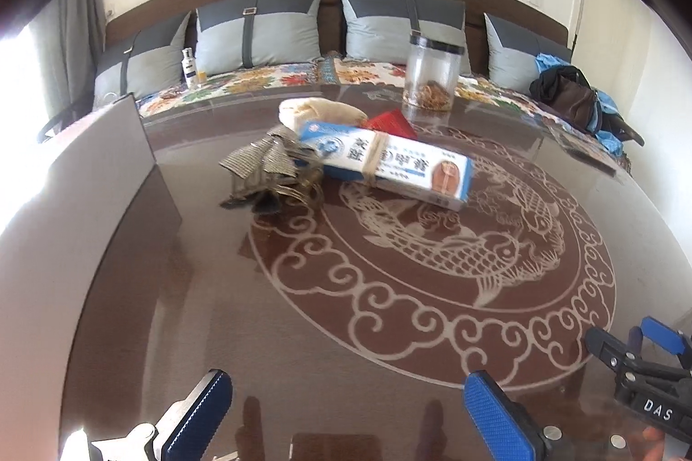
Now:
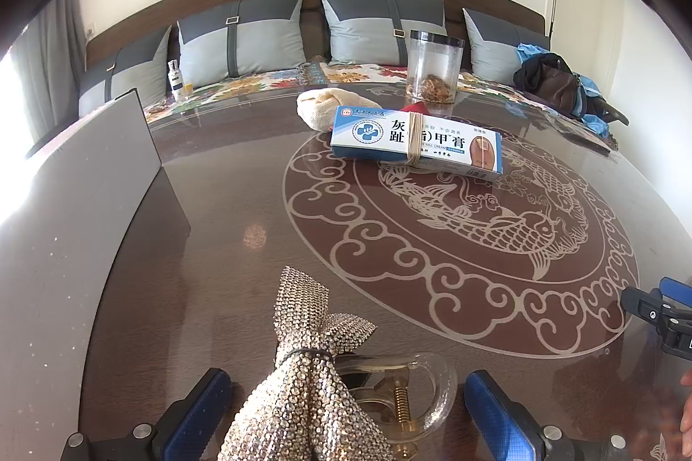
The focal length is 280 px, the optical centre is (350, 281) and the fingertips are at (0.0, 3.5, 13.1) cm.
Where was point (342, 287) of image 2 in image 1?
[275, 298]
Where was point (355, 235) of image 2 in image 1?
[299, 248]
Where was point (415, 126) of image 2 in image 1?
[376, 146]
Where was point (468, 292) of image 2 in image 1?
[394, 313]
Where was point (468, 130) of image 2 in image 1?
[435, 153]
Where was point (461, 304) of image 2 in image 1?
[383, 325]
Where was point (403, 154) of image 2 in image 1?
[358, 172]
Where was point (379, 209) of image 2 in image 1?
[329, 224]
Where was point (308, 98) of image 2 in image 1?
[289, 107]
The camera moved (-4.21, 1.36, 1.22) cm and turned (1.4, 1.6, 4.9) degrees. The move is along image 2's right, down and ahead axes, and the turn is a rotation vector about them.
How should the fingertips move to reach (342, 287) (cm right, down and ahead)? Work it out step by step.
In image 1: (275, 298)
Lens distortion: small
Corrected for the turn = (275, 298) rotated by (-1.4, -1.6, -4.9) degrees = (268, 312)
Parallax in x = 268 − 342 = -74 px
Pixels from centre = 268 − 350 = -82 px
Depth = (focal length × move right − pixels from centre × move ahead) / parallax = (280 × (-4.21) − (-82) × 1.22) / (-74) = (-1178.8 − (-100.04)) / (-74) = -1078.76 / (-74) = 14.6 cm
Right of the camera = (x − centre x) × depth / focal length = (342 − 350) × 14.6 / 280 = -0.4 cm
Down from the camera = (y − centre y) × depth / focal length = (287 − 281) × 14.6 / 280 = 0.3 cm
From the fingertips = (right, down, depth) − fingertips = (-0.4, 0.3, 14.6) − (0.0, 3.5, 13.1) = (-0.4, -3.2, 1.5) cm
Would closing now pinch that exact spot? no
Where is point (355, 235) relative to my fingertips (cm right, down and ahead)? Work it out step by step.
In image 1: (299, 248)
Lens distortion: small
Corrected for the turn = (299, 248) rotated by (-1.4, -1.6, -4.9) degrees = (289, 260)
Parallax in x = 289 − 355 = -66 px
Pixels from centre = 289 − 350 = -61 px
Depth = (focal length × move right − pixels from centre × move ahead) / parallax = (280 × (-4.21) − (-61) × 1.22) / (-66) = (-1178.8 − (-74.42)) / (-66) = -1104.38 / (-66) = 16.7 cm
Right of the camera = (x − centre x) × depth / focal length = (355 − 350) × 16.7 / 280 = 0.3 cm
Down from the camera = (y − centre y) × depth / focal length = (235 − 281) × 16.7 / 280 = -2.7 cm
From the fingertips = (right, down, depth) − fingertips = (0.3, -2.7, 16.7) − (0.0, 3.5, 13.1) = (0.3, -6.2, 3.6) cm
Would closing now pinch that exact spot? no
